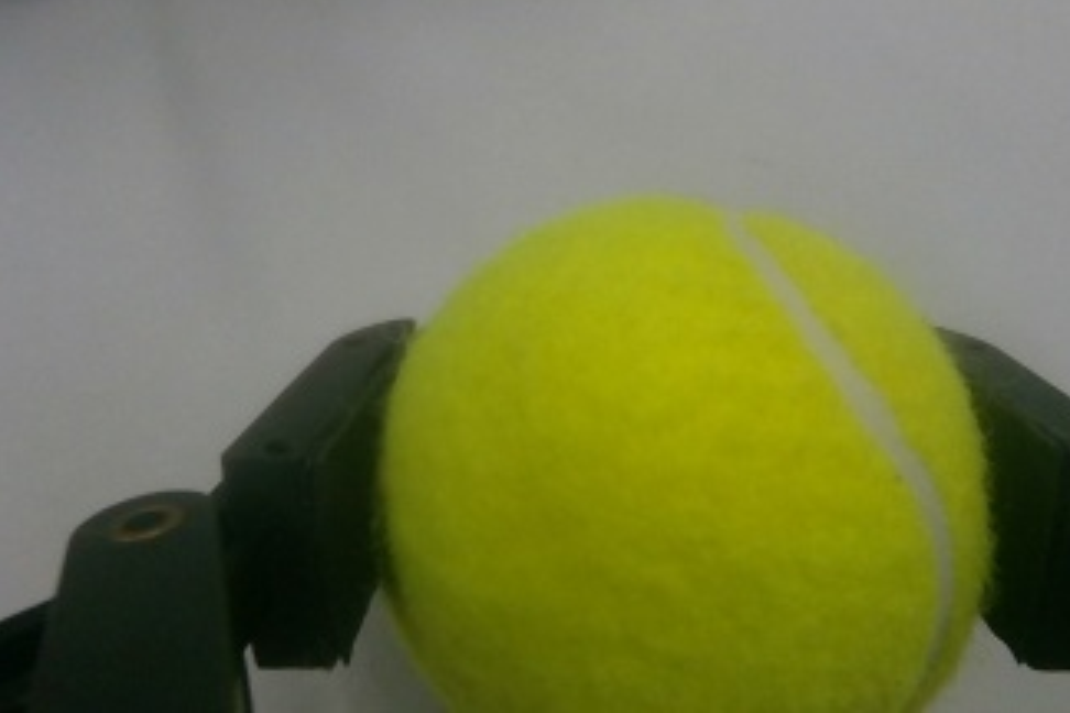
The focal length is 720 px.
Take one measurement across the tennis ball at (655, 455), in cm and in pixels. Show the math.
Physical size ≈ 5.7 cm
Endpoints: (384, 455), (979, 455)
Size in pixels = 979 - 384 = 595 px
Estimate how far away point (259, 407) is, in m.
0.13
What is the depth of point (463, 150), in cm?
16.5
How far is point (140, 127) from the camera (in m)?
0.16
